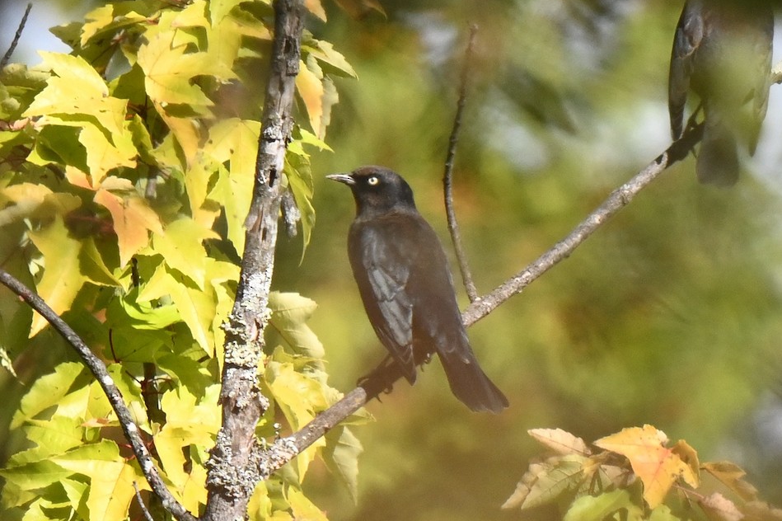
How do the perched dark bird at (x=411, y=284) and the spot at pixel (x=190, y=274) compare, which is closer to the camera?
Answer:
the spot at pixel (x=190, y=274)
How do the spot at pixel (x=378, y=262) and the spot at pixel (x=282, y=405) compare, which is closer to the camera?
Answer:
the spot at pixel (x=282, y=405)
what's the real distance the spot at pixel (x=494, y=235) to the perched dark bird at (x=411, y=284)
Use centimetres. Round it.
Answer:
15 centimetres
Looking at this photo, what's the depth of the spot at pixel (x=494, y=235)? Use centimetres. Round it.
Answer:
128 centimetres
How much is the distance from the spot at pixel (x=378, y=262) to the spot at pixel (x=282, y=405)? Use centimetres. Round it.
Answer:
32 centimetres
